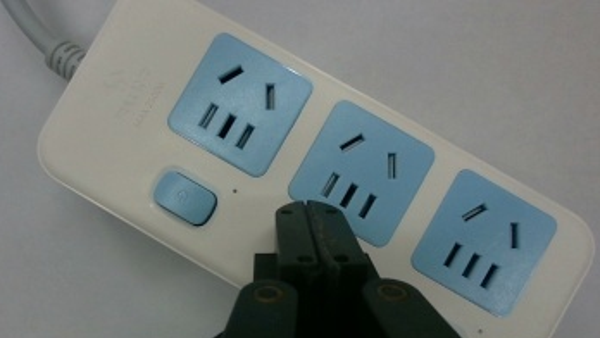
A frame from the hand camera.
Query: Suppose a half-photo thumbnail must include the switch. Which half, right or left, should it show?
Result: left
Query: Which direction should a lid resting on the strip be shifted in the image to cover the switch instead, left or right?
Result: left
